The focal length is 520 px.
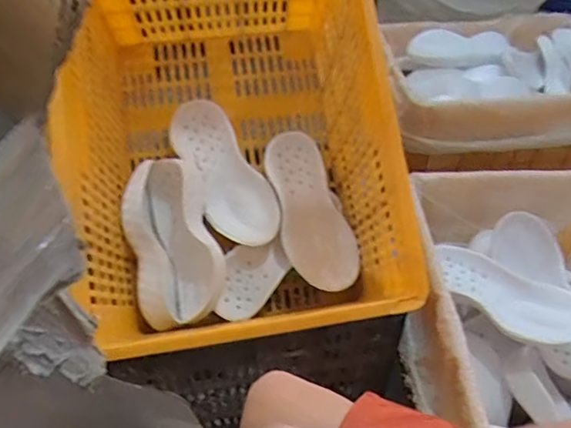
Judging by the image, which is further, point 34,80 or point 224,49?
point 224,49

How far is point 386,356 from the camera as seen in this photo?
96.5 centimetres

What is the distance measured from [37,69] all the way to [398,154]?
0.545m

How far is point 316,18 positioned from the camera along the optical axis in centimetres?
111.0

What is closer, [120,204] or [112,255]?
[112,255]

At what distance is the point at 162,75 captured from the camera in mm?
1176

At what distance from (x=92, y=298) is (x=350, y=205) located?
518 mm

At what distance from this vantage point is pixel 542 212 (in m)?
1.189

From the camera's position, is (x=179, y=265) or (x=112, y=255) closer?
(x=112, y=255)

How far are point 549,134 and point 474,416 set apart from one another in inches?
39.35

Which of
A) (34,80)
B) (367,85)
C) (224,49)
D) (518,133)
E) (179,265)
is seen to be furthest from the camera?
(518,133)

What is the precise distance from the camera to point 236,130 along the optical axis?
3.815ft

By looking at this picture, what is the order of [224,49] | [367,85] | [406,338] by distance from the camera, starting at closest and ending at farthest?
[367,85]
[406,338]
[224,49]

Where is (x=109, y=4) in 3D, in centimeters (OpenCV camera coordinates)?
(-34.1, -40.7, 103.3)

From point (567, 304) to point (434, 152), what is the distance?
0.629 metres

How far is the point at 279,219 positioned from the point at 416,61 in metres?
0.861

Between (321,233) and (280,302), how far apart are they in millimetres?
178

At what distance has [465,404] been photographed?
2.452 feet

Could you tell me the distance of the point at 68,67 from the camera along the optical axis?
31.59 inches

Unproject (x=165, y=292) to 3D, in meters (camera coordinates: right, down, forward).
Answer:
(-0.226, 0.149, 1.002)

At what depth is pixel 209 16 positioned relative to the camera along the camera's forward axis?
1.131 meters

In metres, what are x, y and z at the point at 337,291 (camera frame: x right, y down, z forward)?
(0.102, 0.152, 1.025)

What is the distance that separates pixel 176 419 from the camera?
0.523 m
